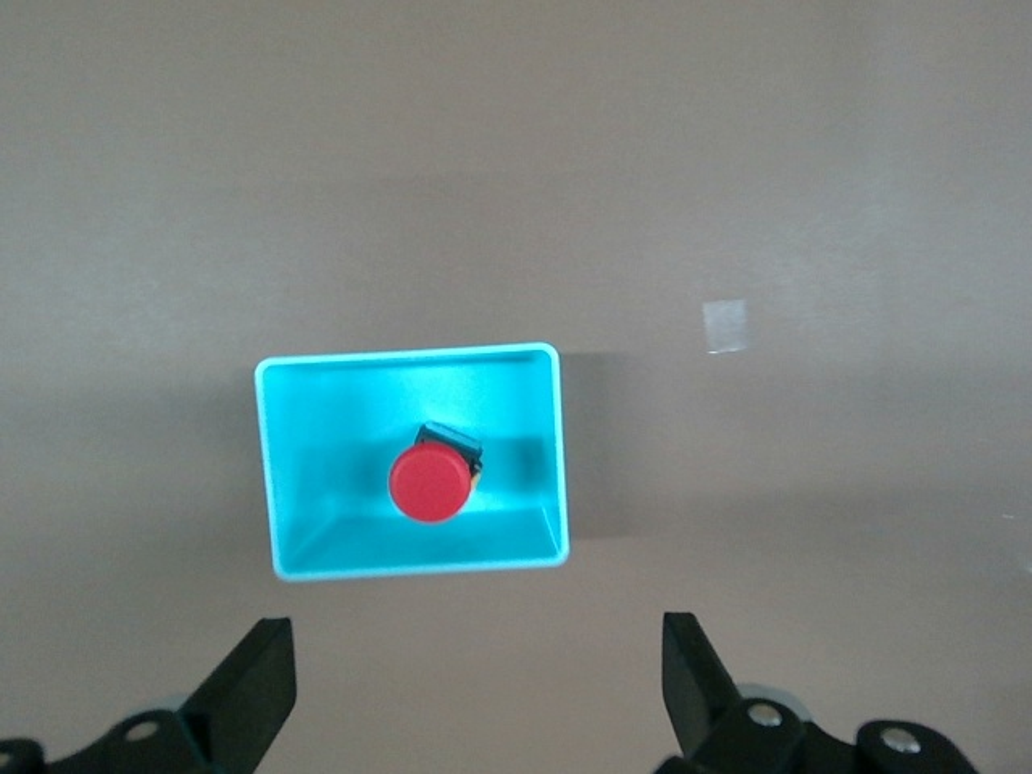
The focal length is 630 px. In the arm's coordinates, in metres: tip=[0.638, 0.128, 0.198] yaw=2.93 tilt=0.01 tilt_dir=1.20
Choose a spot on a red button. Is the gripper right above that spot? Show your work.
Red button: at (431, 482)
Spot straight below the gripper: (505, 462)
Gap right in the picture ≈ -0.032 m
Gap up in the picture ≈ 0.008 m (measured in the arm's xy plane; from this camera angle, the point appears below the landing spot)
Picture right, in the arm's axes = (cos(yaw), sin(yaw)) = (cos(2.93), sin(2.93)) = (-0.978, 0.210)
Picture up, in the arm's axes = (-sin(yaw), cos(yaw)) = (-0.210, -0.978)
Move = gap right × picture right + gap up × picture up = -0.032 × (-0.978, 0.210) + 0.008 × (-0.210, -0.978) = (0.030, -0.015) m
Goal = tip + move = (0.638, 0.128) + (0.030, -0.015) = (0.668, 0.113) m
Length of the move = √(0.030² + (-0.015)²) = 0.034 m
Lined up (within 0.02 m)? 0.034 ≥ 0.02, so no
